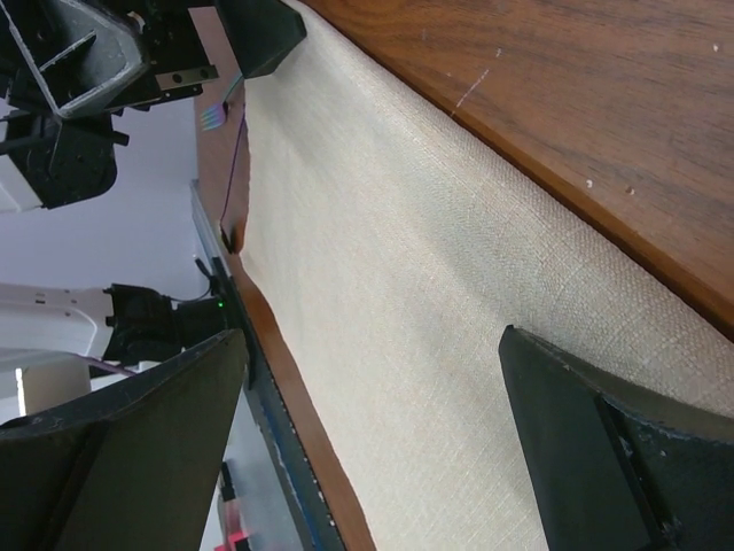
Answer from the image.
Operator: Along the gripper's forward direction, how far do the fingertips have left to the cloth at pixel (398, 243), in inches? Number only.
Robot: 2.5
Operator: Would a move to the left bring the gripper in line with the cloth? Answer yes or no.
Robot: no
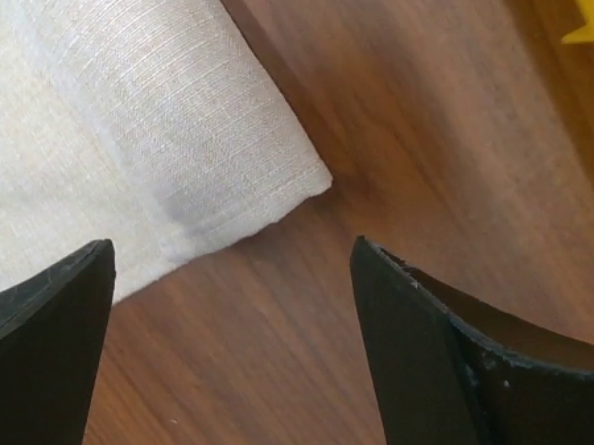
Operator: Along the gripper's forward direction, how far do the fingertips have left to the cloth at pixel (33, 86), in inches? Number only.
Robot: 3.2
Operator: Would a move to the left bring the gripper in line with the cloth? Answer yes or no.
Robot: yes
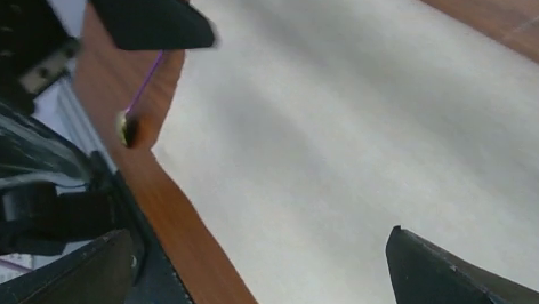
Operator: Along the gripper's forward direction, how far do the fingertips have left to the cloth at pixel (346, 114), in inches? Number only.
Robot: 5.2
Operator: Would a move to the left bring the gripper in line with the cloth? Answer yes or no.
Robot: no
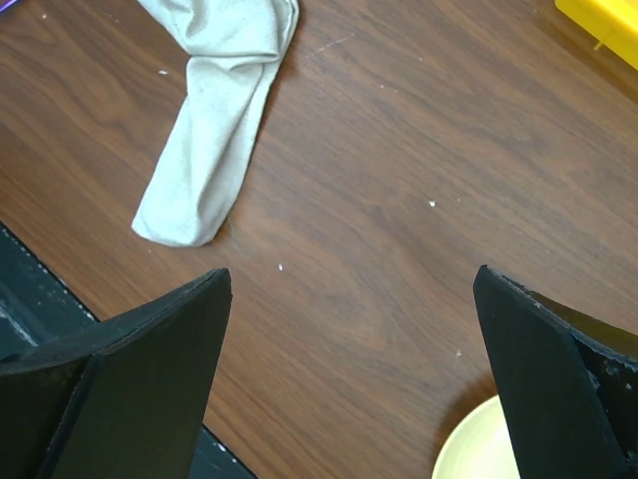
Operator: Along the gripper's forward direction, how far do the fingertips have left to the cloth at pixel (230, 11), in inches? Number only.
Robot: 10.5
Operator: Would a move to the left bring the gripper in line with the cloth? Answer yes or no.
Robot: yes
